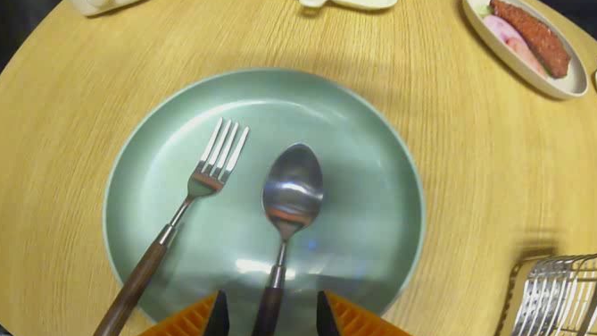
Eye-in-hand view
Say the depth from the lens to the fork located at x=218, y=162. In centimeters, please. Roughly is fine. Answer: Approximately 20cm.
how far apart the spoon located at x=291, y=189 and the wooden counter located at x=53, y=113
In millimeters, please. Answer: That's roughly 273mm.
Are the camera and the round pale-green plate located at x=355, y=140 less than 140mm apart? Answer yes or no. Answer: No
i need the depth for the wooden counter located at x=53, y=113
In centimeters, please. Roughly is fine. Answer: 22cm or so.
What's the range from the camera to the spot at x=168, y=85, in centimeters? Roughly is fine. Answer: Close to 23cm.
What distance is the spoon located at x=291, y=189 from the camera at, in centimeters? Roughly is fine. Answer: Close to 17cm.
